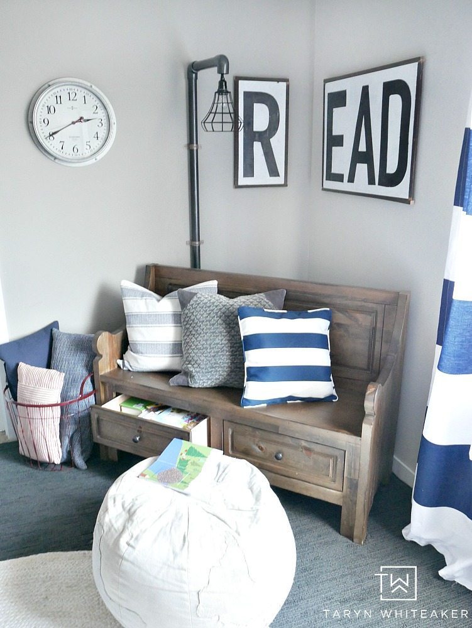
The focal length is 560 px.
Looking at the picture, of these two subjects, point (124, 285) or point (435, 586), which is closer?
point (435, 586)

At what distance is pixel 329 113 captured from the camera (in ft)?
8.90

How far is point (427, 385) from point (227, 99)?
5.37 ft

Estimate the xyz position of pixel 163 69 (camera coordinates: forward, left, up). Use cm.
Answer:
(270, 35, 117)

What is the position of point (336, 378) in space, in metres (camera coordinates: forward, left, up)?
(2.46, -0.44, -0.28)

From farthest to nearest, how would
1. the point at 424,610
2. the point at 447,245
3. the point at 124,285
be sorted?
the point at 124,285, the point at 447,245, the point at 424,610

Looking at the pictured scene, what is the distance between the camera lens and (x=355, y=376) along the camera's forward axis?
2424mm

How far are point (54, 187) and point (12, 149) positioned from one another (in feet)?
0.79

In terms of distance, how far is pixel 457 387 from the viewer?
74.4 inches

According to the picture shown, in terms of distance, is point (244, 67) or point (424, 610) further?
point (244, 67)

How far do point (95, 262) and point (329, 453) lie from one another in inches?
58.5

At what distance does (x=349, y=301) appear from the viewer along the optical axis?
7.83 ft

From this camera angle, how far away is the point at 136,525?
64.0 inches

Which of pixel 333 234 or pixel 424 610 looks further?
pixel 333 234

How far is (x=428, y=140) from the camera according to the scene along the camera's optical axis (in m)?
2.19

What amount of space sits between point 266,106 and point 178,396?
60.3 inches

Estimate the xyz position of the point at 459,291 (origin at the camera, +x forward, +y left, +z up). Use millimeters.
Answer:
(1805, -719, 74)

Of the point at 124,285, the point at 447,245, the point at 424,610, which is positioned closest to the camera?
the point at 424,610

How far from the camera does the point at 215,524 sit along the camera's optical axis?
1.62m

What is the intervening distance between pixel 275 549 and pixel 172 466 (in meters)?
0.46

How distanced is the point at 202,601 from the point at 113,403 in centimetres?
117

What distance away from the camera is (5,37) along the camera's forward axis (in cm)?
240

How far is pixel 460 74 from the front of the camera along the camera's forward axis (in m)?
2.00
